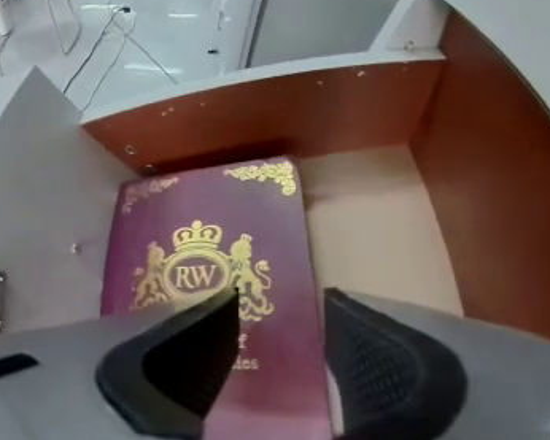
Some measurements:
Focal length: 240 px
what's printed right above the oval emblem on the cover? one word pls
crown
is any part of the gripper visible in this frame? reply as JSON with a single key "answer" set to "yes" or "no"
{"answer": "yes"}
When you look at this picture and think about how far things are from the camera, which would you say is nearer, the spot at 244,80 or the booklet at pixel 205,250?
The spot at 244,80.
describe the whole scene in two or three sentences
A gripper with two black fingers is reaching over an open drawer or box with reddish-brown inner sides and a beige base. A dark maroon book-like item with gold decoration and the letters RW lies inside on the left, and the rest of the space looks empty. Behind it there's a pale, shiny floor with some cables on it.
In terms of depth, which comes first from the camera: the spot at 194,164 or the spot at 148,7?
The spot at 194,164.
